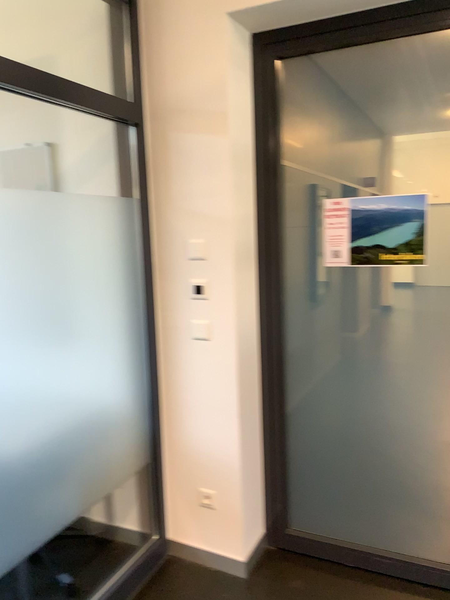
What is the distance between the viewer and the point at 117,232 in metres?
2.23

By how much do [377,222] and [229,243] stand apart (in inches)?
24.7

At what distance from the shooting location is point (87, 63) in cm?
226

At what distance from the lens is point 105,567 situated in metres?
2.21

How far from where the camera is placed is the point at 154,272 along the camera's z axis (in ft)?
7.46

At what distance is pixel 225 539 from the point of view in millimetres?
2297

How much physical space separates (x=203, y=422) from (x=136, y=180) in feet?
3.70

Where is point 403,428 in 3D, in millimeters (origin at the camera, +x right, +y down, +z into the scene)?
(1360, 1029, 3797)

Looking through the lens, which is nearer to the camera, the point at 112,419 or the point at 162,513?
the point at 112,419

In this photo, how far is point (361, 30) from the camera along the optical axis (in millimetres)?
2018

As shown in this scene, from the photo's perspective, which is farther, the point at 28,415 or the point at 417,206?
the point at 417,206

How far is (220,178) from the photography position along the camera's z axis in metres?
2.09

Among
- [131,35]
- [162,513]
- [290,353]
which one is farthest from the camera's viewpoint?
[290,353]

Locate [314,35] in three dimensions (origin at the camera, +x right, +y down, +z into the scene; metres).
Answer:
(0.38, -1.09, 2.11)

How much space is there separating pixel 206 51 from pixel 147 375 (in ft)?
4.71

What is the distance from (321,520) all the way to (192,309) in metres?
1.42

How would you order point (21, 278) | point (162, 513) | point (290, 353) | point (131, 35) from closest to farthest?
point (21, 278)
point (131, 35)
point (162, 513)
point (290, 353)

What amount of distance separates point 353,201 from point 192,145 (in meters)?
0.73

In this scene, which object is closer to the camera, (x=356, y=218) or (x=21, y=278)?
(x=21, y=278)

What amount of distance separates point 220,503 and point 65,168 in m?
1.73

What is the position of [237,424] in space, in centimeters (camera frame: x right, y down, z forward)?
(6, 60, 229)

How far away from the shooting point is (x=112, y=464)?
2285 millimetres

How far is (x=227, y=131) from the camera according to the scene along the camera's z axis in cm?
210
